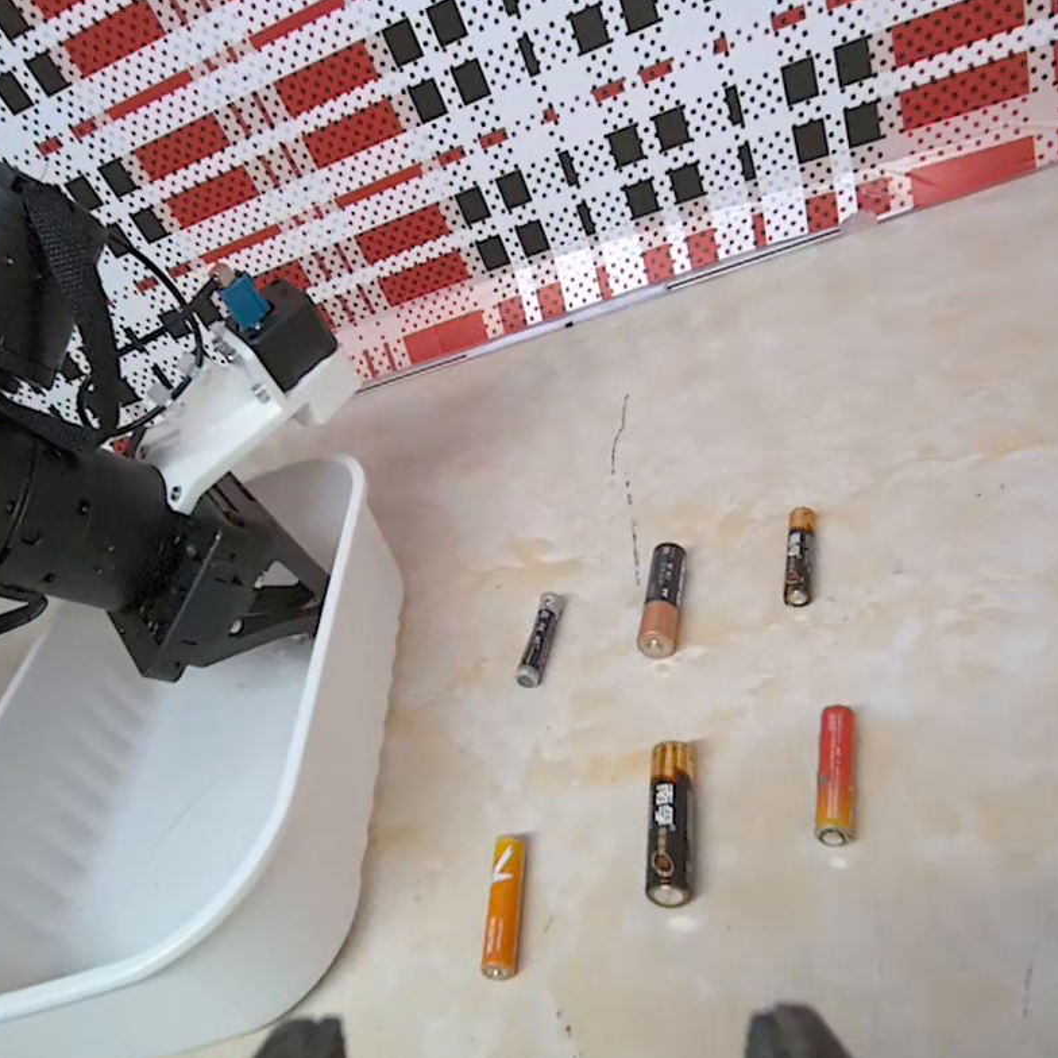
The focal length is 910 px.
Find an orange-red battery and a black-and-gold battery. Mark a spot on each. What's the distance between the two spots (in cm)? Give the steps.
Orange-red battery: at (836, 763), depth ≈ 27.8 cm
Black-and-gold battery: at (674, 757), depth ≈ 30.0 cm
Gap across the image ≈ 4.6 cm
Depth gap = 30.0 - 27.8 = 2.2 cm
Distance = sqrt(gap across the image^2 + depth gap^2) = sqrt(4.6^2 + 2.2^2) = 5.1 cm
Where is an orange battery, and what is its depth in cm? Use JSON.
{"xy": [512, 846], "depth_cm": 30.2}
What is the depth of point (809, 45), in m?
0.537
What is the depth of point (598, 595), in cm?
38.7
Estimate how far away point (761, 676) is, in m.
0.324
